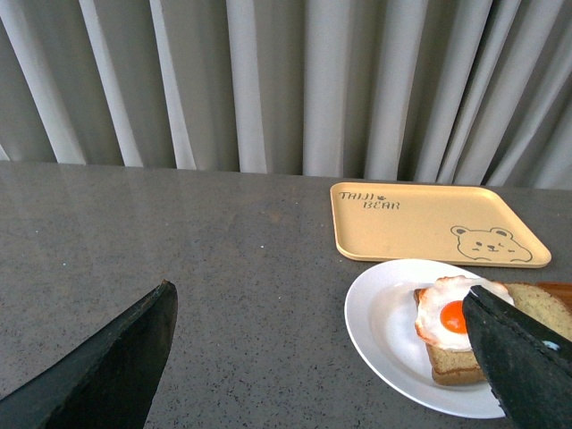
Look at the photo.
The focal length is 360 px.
Operator: how far should the hand go to the side and up or down to be in front of the fried egg
Robot: 0.163 m to the right, then 0.197 m down
Operator: Say the depth of the plate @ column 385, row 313.
Robot: 0.410 m
Operator: In the photo, does the plate appear to the left of the hand? (yes/no)
Robot: no
Operator: State the up/down offset of the plate from the gripper's pointing line in the gripper frame.
Robot: 0.229 m down
Operator: find the forward offset of the fried egg from the fingertips along the approach axis
Robot: 0.191 m
